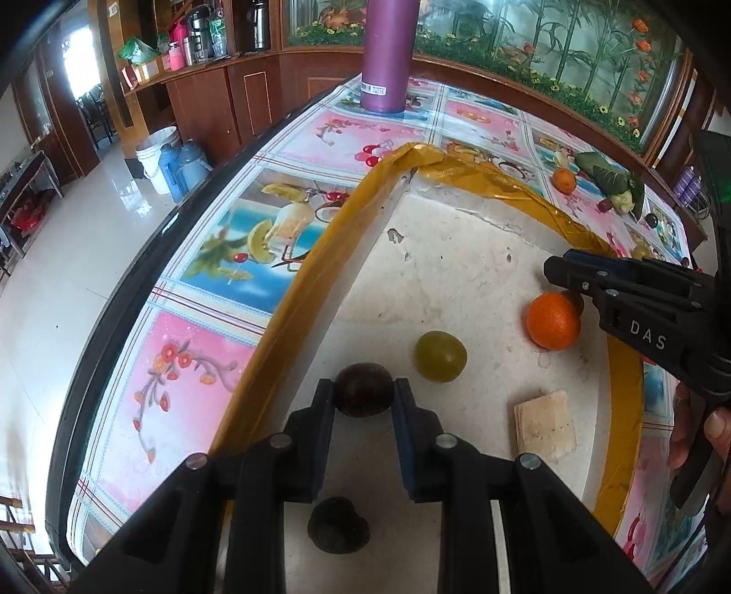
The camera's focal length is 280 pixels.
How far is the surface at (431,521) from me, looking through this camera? I'd estimate 10.2 centimetres.
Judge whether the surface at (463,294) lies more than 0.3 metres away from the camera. no
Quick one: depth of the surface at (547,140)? 31.1 centimetres or so.
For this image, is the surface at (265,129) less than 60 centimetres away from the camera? yes
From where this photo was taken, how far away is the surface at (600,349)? Depth: 14.8 centimetres.
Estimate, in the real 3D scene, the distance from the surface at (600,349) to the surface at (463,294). It comes to 11.9 centimetres.
